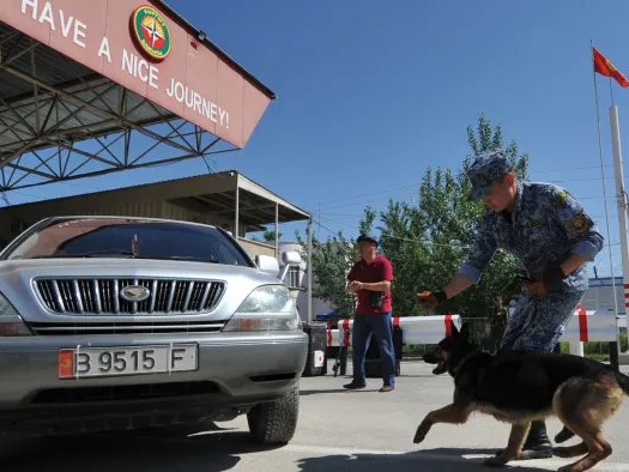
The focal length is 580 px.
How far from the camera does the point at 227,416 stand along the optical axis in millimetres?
3030

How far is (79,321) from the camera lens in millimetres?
2649

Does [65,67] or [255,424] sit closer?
[255,424]

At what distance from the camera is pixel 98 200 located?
18.5 metres

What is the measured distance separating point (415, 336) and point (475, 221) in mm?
12110

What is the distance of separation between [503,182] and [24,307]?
2.47 m

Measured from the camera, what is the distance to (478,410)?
116 inches

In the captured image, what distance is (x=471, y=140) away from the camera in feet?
75.9

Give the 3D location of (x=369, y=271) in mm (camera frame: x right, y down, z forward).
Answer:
(609, 390, 6409)

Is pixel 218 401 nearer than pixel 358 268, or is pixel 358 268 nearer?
pixel 218 401

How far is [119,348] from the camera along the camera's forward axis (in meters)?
2.62

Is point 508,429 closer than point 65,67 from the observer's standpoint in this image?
Yes

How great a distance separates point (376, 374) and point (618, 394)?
18.9 ft

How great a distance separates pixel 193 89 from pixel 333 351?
271 inches

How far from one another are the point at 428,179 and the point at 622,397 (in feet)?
78.0

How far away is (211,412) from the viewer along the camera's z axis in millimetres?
2837

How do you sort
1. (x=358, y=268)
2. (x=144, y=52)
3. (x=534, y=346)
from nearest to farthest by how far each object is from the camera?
(x=534, y=346)
(x=358, y=268)
(x=144, y=52)

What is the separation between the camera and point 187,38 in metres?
13.1

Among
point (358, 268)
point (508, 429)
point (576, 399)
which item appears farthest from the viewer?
point (358, 268)

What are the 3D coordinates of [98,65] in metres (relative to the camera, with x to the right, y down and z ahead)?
(-4.02, -3.18, 10.87)

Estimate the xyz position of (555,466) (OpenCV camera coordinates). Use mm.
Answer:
(1260, 1207, 3029)

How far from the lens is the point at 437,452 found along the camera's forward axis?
3.41m

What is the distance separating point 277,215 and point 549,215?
49.3 feet
